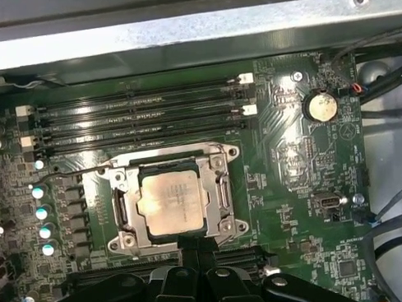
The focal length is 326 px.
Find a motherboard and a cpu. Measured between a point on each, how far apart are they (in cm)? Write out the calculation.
Motherboard: pixel (293, 138), depth ≈ 23.7 cm
Cpu: pixel (171, 201), depth ≈ 23.0 cm
Offset across the image ≈ 9.9 cm
Depth offset = 23.7 − 23.0 = 0.7 cm
Distance = √(offset across the image² + depth offset²) = √(9.9² + 0.7²) = 9.9 cm
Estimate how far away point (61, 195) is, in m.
0.235
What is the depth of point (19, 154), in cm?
23.4
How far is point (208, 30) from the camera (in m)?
0.081
